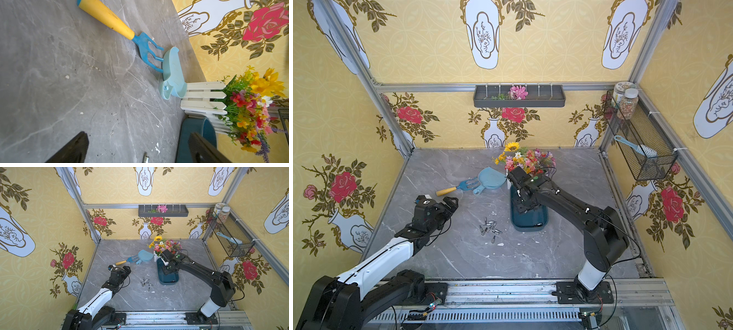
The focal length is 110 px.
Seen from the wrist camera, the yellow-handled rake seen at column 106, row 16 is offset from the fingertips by 4.7 cm left.
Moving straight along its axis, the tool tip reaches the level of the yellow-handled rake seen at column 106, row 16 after 13.0 cm.
